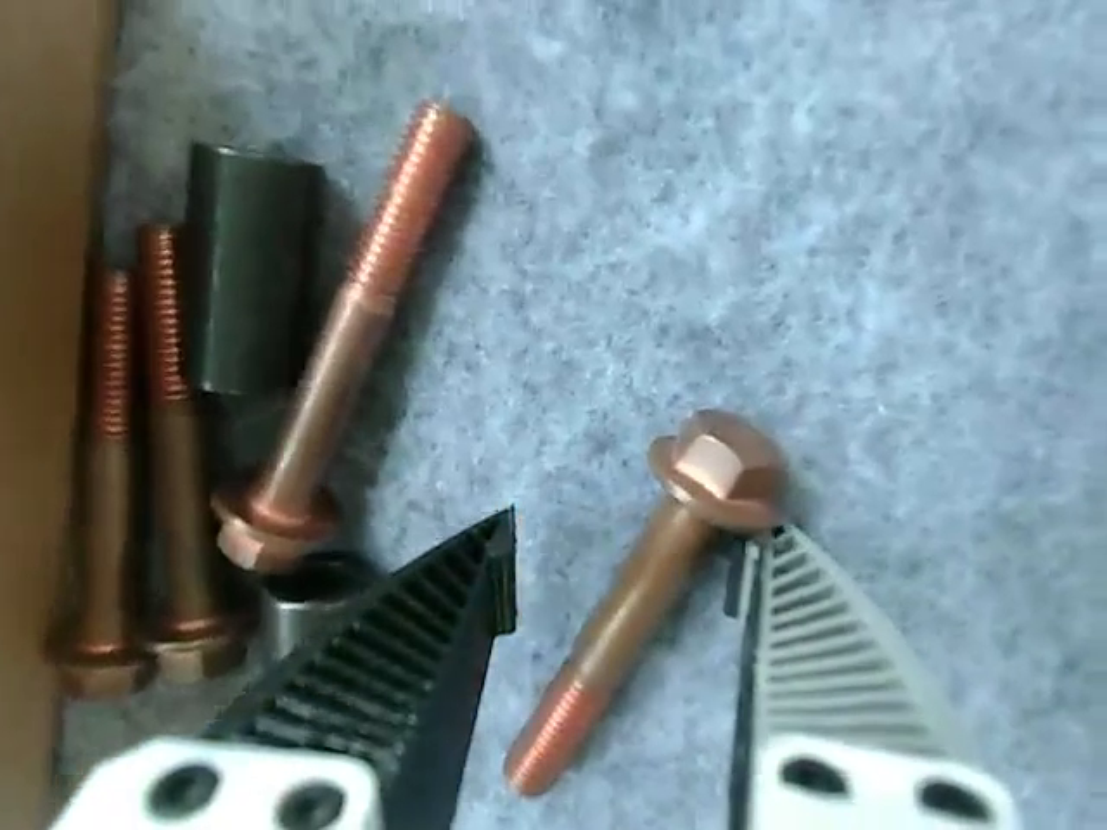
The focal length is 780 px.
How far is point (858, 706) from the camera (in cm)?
8.5
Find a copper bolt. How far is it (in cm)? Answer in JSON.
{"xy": [282, 514], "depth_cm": 11.6}
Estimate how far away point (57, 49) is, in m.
0.103
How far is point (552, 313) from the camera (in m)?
0.109
